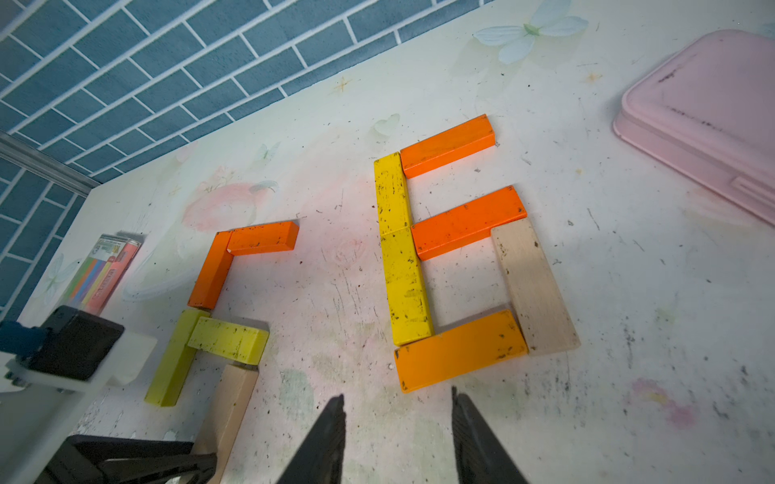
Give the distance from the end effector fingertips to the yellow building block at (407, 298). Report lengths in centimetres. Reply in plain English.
Distance from the claw tips to the yellow building block at (407, 298) is estimated at 12.1 centimetres.
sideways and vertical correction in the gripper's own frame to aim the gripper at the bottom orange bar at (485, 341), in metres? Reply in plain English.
Aligning the claw with the bottom orange bar at (485, 341) in gripper coordinates takes 0.062 metres to the right and 0.044 metres down.
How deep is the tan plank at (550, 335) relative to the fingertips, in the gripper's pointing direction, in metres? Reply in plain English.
The along-axis distance from the fingertips to the tan plank at (550, 335) works out to 0.068 metres.
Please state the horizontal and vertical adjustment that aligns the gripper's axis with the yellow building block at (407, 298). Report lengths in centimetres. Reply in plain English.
To center the yellow building block at (407, 298) on the tool axis, the gripper moves 1.2 centimetres to the right and 3.9 centimetres down.
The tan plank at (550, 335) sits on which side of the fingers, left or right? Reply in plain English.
With respect to the fingers, the tan plank at (550, 335) is located on the right.
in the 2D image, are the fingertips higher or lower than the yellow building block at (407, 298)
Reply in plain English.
In the 2D image, the fingertips appear lower than the yellow building block at (407, 298).
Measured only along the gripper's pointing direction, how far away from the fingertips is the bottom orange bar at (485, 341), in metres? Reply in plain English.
Along where the gripper points, the separation between its tips and the bottom orange bar at (485, 341) is 0.075 metres.
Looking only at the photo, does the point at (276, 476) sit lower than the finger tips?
Yes.
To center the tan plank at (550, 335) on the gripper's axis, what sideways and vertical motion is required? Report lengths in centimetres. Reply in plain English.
The in-plane displacement from the gripper axis to the tan plank at (550, 335) amounts to 9.8 centimetres to the right and 3.2 centimetres down.
